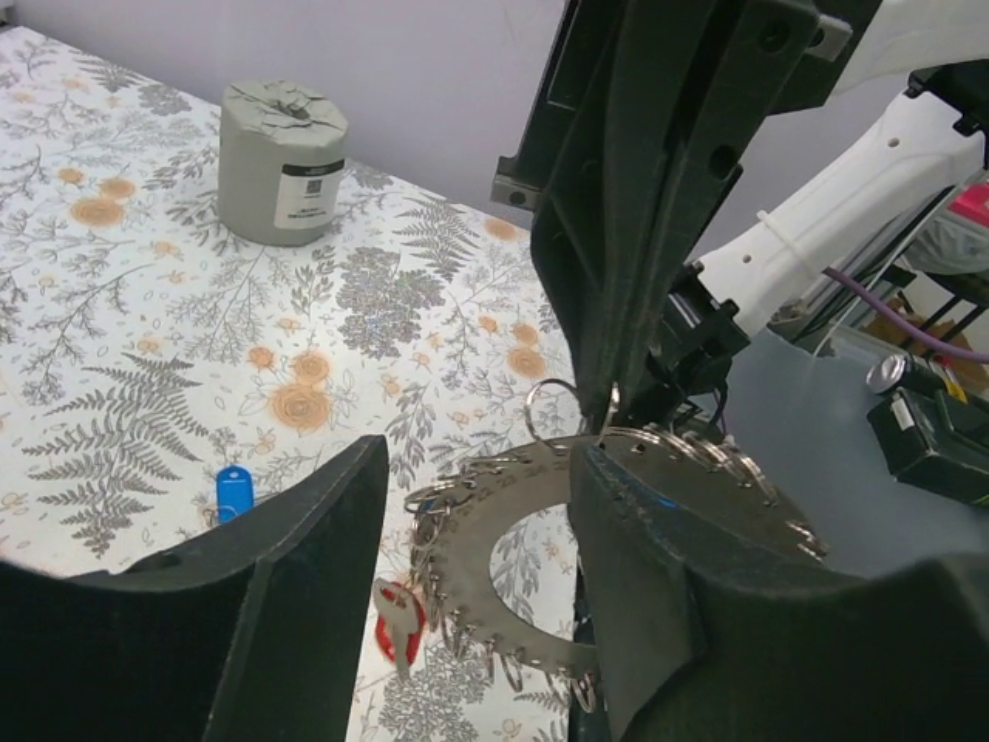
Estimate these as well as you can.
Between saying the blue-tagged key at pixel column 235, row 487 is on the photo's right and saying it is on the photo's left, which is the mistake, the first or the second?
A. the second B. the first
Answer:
B. the first
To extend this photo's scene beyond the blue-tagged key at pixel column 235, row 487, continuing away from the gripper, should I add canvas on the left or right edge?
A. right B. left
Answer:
B. left
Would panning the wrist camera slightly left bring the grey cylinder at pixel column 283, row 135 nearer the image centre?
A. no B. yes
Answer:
B. yes
